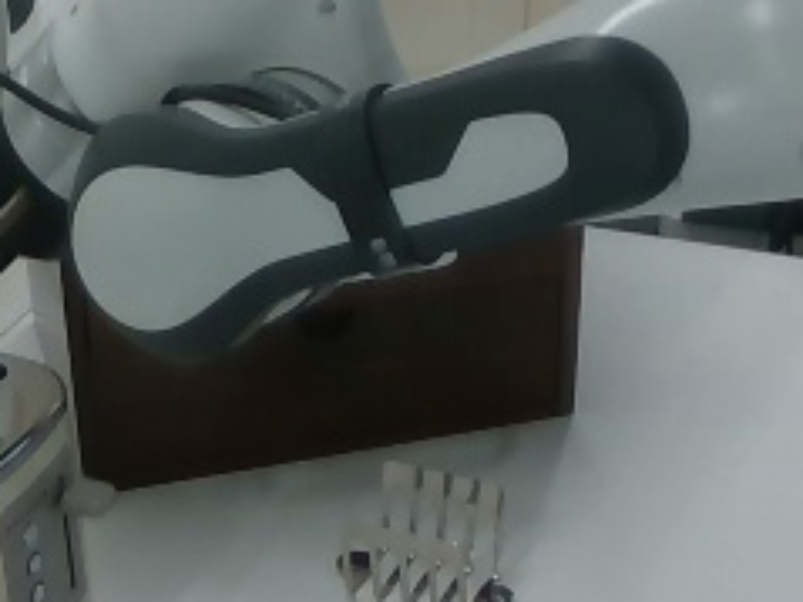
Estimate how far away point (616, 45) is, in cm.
67.8
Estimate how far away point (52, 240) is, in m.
0.967
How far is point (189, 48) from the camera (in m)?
0.847
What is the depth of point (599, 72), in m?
0.677
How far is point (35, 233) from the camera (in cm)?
96.3
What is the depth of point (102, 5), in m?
0.871
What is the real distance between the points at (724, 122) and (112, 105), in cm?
29.3
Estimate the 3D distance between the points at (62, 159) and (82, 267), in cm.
12.1
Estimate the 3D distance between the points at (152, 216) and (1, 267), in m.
0.241
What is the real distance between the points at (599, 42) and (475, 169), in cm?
5.9
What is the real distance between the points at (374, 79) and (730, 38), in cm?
19.2
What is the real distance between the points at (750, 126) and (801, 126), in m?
0.016
